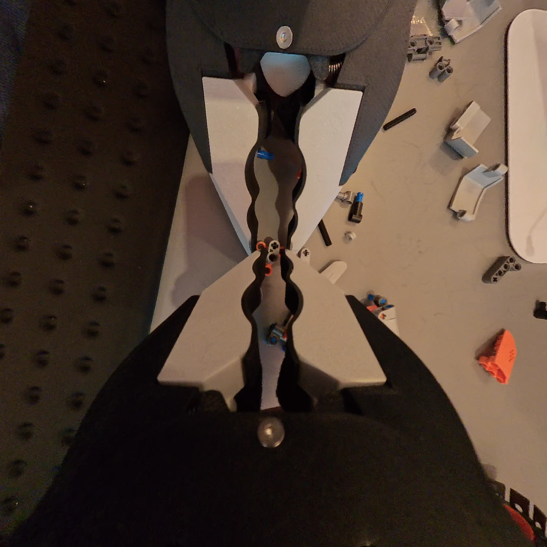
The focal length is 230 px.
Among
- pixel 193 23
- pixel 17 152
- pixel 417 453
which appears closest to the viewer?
pixel 417 453

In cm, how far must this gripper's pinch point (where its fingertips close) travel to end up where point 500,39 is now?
28.5

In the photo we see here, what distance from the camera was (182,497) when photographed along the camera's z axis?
0.134 ft

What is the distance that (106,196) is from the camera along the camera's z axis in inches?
5.61

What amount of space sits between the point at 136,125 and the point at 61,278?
0.346 ft

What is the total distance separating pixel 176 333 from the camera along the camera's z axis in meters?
0.077

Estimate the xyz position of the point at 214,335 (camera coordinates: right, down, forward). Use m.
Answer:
(-0.020, 0.021, 0.077)

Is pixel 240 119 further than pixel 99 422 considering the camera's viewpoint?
Yes

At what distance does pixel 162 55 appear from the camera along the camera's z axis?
14.6 cm

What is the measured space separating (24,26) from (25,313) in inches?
7.48

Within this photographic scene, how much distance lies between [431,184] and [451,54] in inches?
4.51

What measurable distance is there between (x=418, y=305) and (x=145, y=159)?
0.762 feet

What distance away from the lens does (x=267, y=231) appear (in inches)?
6.99

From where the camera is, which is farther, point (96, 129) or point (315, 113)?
point (96, 129)

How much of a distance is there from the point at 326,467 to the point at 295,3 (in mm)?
134

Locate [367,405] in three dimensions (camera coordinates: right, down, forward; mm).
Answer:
(24, 34, 58)

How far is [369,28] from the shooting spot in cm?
8.1

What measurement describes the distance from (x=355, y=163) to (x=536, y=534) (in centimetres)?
28.7

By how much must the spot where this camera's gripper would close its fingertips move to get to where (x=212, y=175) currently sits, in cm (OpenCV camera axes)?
(-3.4, -3.9, -2.6)

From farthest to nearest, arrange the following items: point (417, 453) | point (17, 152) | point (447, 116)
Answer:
point (447, 116) → point (17, 152) → point (417, 453)

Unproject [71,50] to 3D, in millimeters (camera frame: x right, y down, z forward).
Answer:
(-122, -135, 139)

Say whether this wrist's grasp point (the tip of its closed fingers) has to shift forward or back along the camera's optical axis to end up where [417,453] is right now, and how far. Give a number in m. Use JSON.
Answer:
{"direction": "back", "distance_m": 0.106}

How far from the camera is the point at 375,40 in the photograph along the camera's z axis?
3.37 inches

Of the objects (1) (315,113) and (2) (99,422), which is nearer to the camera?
(2) (99,422)

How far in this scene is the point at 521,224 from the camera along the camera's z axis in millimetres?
203

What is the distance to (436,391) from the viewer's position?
6.1cm

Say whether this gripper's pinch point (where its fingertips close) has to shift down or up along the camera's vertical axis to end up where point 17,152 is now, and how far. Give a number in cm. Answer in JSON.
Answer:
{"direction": "up", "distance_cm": 5.7}
